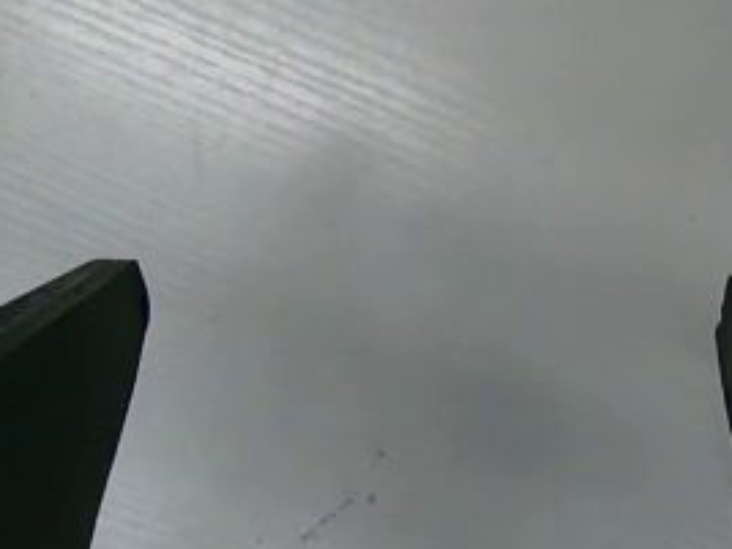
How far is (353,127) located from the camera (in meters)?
0.354

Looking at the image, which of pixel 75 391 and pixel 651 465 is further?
pixel 651 465

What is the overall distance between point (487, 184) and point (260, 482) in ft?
0.406

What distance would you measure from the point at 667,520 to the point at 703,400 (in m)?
0.043

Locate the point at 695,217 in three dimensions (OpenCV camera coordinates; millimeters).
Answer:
(113, -20, 360)

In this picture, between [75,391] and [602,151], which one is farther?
[602,151]

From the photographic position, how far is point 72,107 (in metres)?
0.351

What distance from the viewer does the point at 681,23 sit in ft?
1.156

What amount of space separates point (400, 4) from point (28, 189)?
0.440 ft

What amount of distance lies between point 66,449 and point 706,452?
0.941 feet

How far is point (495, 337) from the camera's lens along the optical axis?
36.1cm

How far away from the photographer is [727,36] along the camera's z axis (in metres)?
0.353

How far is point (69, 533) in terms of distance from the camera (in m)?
0.133

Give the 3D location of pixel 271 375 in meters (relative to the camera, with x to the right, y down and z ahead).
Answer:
(-0.030, 0.032, 0.361)

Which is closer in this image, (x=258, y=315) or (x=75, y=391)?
(x=75, y=391)

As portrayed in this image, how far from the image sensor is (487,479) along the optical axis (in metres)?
0.368

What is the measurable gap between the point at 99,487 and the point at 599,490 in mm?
257

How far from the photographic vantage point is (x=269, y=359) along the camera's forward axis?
36.0 centimetres

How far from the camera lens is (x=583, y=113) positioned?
1.164 ft

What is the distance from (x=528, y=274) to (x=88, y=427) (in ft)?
0.789

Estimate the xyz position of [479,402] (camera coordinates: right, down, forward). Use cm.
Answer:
(3.9, 4.3, 36.4)
